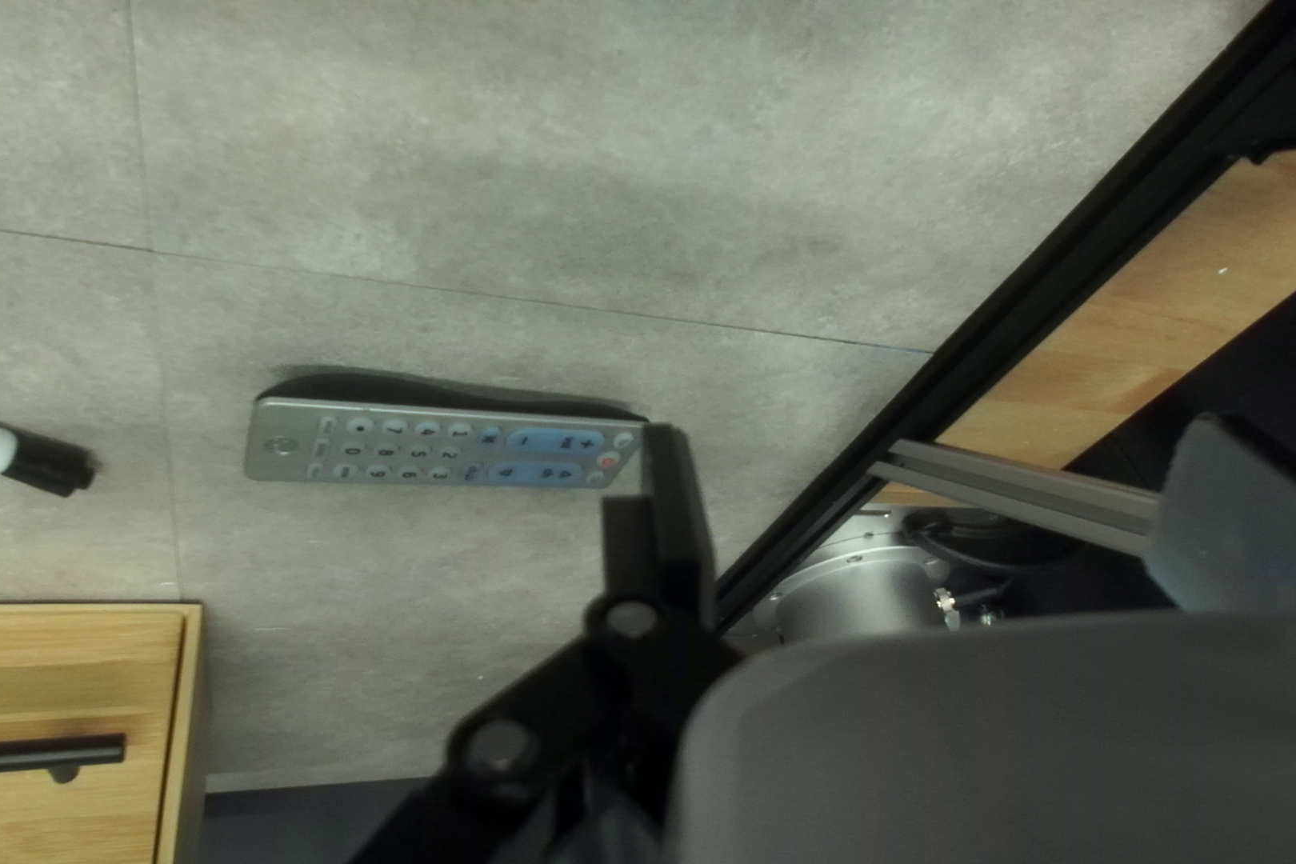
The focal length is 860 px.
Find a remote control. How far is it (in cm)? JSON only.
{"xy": [348, 427], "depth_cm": 30.3}
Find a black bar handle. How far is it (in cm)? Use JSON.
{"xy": [50, 754], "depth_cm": 35.8}
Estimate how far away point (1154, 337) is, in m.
0.388
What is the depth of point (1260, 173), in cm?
31.2
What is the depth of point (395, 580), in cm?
46.3
